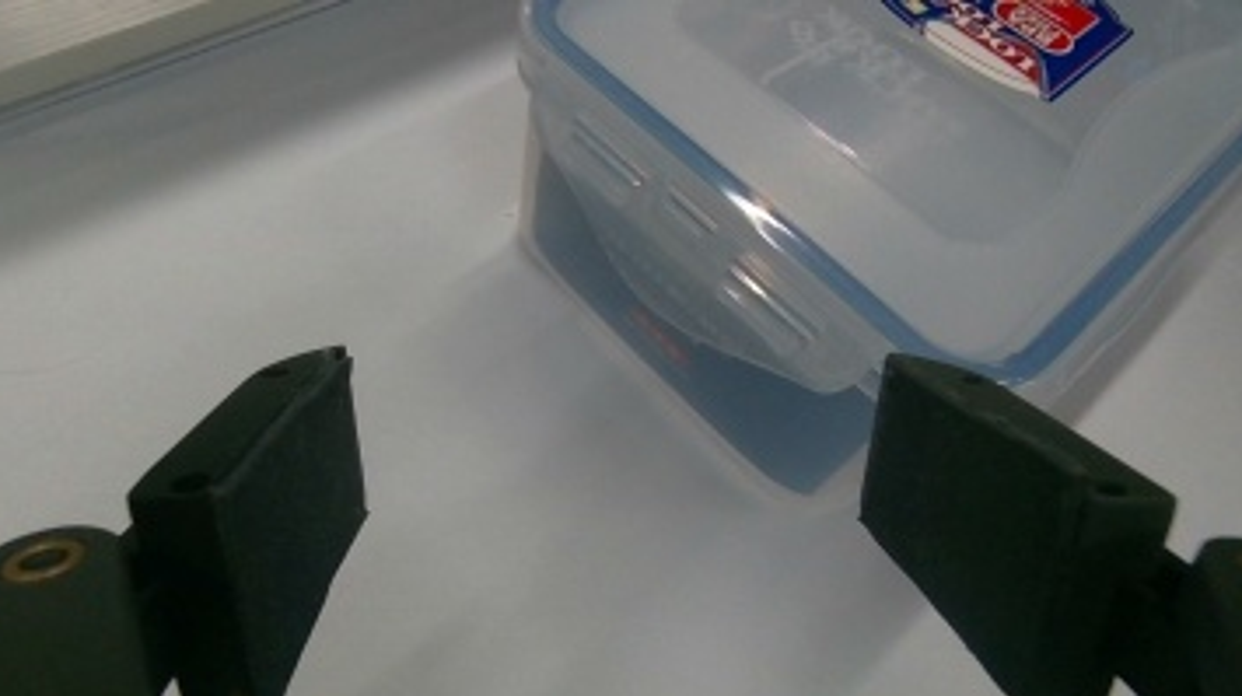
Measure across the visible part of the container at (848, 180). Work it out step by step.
True size: about 13.9 cm
Edges: (533, 246), (1177, 246)
Size in pixels = 1177 - 533 = 644 px
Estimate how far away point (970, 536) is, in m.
0.09
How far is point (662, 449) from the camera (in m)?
0.18
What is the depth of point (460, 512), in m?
0.17
